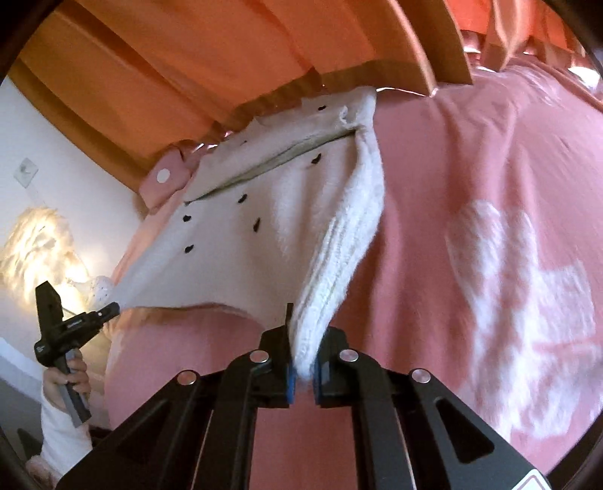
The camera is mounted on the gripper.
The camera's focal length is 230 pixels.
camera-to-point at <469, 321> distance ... 0.126 m
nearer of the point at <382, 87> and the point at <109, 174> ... the point at <382, 87>
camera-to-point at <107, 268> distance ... 0.600 m
